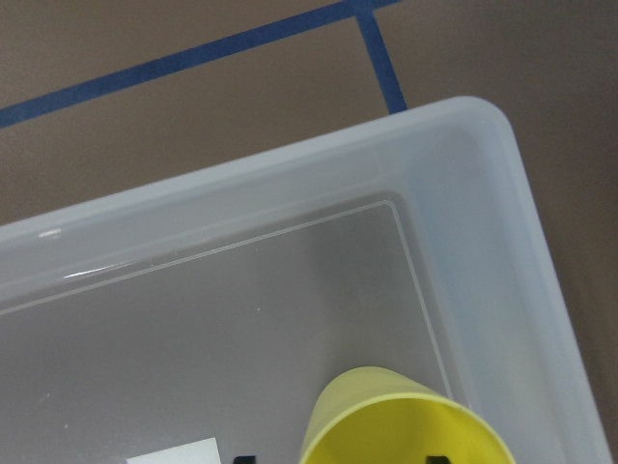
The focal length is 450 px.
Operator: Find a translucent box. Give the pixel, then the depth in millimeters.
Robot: (463, 116), 138 millimetres
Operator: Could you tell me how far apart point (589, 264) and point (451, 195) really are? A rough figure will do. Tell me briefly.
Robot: It's about 111 millimetres.
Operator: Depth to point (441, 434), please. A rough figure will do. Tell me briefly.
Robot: Somewhere near 207 millimetres.
